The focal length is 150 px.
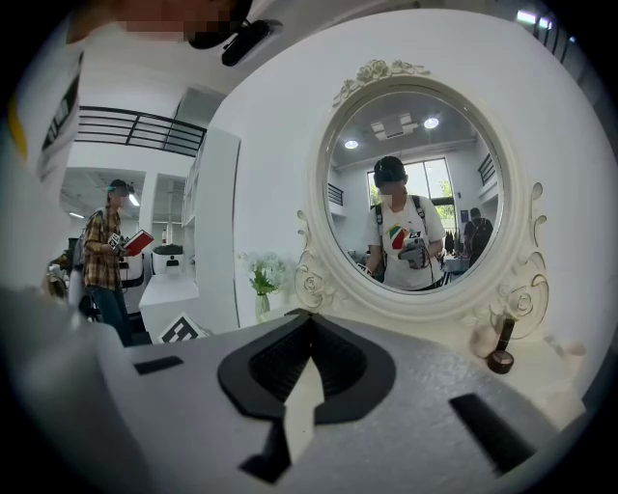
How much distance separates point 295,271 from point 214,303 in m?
0.704

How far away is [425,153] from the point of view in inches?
10.13

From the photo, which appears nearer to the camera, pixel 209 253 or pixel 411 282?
pixel 411 282

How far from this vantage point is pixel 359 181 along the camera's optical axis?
0.366 meters

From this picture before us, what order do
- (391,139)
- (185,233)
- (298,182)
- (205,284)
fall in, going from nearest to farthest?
1. (391,139)
2. (298,182)
3. (205,284)
4. (185,233)

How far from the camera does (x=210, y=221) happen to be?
78.1 cm

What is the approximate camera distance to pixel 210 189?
0.772m

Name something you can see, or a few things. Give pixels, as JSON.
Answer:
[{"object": "red book", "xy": [140, 242]}, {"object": "oval mirror", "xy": [415, 188]}, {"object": "dark little bottle", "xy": [501, 352]}]

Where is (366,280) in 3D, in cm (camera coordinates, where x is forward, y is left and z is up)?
(33.6, -13.2, -8.9)

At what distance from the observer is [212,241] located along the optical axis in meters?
0.795

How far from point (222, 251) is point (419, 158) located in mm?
1037

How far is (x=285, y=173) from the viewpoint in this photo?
1.727 feet

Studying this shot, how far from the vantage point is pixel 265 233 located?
24.33 inches

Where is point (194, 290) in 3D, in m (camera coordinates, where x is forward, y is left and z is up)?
(0.785, 0.779, -0.312)

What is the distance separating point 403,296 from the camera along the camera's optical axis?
0.278 meters

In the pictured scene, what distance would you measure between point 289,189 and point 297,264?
0.895ft

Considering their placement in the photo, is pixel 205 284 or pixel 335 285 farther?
pixel 205 284

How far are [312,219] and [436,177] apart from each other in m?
0.331
